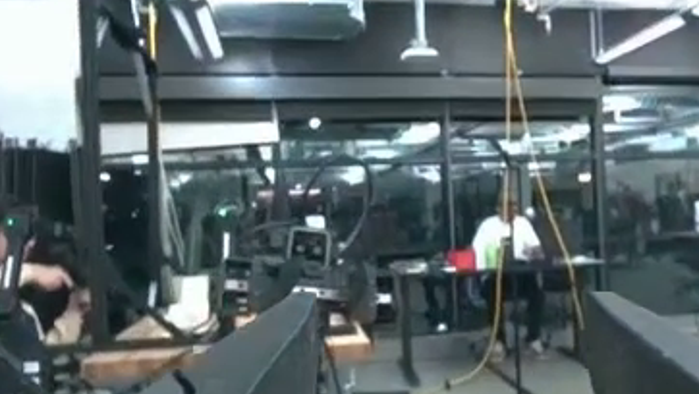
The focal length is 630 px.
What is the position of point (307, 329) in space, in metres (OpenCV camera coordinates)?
(-0.006, 0.020, 0.093)

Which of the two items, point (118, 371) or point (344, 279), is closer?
point (344, 279)

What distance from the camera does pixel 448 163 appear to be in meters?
4.949

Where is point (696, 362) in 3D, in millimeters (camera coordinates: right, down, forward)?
(43, 21, 74)

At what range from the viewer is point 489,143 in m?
4.982

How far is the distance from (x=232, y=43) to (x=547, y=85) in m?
2.554

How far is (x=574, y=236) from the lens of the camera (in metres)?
4.842

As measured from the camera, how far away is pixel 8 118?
4191mm

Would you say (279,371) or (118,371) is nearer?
(279,371)

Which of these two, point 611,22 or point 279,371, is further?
point 611,22

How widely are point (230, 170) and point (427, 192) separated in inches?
61.34

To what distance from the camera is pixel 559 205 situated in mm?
4891

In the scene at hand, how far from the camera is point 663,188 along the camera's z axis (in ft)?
15.937

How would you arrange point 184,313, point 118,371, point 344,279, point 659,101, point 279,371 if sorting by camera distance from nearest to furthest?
point 279,371
point 344,279
point 118,371
point 184,313
point 659,101

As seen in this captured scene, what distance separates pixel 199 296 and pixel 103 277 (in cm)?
39.5

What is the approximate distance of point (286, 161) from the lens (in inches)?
200.29

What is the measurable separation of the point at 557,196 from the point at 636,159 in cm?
72.0

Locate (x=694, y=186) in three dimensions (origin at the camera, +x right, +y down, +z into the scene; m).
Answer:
(2.786, -0.089, 4.839)

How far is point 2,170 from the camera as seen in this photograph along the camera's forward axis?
3.999 metres

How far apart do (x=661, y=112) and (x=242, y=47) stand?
342.8 cm

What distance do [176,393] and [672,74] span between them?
5616 mm

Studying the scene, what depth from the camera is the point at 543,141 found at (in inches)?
194.85

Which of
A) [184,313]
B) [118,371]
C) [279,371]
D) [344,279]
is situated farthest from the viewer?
[184,313]
